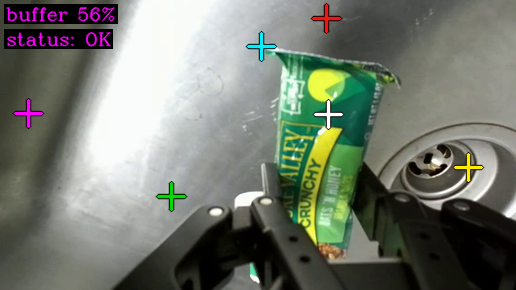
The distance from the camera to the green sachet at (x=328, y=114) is 13.8 centimeters.
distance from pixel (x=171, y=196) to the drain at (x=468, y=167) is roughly 19.9 centimeters
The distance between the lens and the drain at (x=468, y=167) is 22.3 centimeters.
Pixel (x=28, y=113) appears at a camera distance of 20.4 centimeters.
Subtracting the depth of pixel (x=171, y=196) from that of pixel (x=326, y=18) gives -5.7 centimeters.
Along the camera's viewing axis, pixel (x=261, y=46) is 19.1 centimeters out.
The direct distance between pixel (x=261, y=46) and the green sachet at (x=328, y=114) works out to 7.3 centimeters.
